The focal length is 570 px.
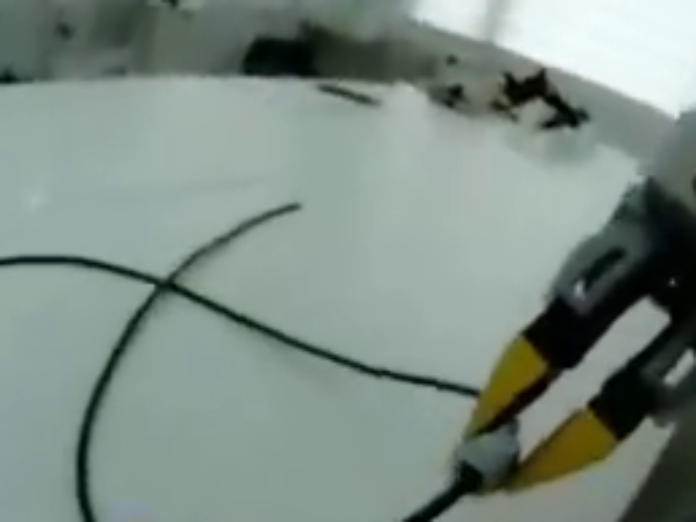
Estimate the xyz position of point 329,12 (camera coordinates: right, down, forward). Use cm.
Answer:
(-10.7, -148.4, 318.6)

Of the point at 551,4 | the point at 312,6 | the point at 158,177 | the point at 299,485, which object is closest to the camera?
the point at 299,485

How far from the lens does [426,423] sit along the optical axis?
0.399 meters

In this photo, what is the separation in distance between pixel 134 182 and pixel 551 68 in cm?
226.1

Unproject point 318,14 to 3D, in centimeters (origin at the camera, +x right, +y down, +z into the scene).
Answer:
(-17.3, -148.7, 323.1)

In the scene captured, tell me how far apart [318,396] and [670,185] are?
0.281 metres

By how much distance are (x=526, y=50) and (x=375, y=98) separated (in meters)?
1.349

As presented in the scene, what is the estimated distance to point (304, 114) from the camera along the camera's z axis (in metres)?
1.150

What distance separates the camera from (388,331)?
497 mm

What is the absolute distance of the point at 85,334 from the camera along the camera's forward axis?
0.395 m

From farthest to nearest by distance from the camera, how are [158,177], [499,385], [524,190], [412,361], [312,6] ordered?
[312,6]
[524,190]
[158,177]
[412,361]
[499,385]

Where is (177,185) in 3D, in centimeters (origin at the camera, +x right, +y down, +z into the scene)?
(-21.0, -9.5, 68.2)

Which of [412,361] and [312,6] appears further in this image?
[312,6]

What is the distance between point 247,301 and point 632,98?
89.80 inches

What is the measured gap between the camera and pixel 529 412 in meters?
0.434

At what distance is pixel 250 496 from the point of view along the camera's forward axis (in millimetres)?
306

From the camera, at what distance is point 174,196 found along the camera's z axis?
64.9 cm

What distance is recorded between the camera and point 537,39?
2431 mm

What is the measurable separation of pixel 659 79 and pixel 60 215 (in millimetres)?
2360

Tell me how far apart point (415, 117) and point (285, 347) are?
1.088 m

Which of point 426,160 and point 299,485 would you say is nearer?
point 299,485

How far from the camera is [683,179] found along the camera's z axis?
18.2 centimetres
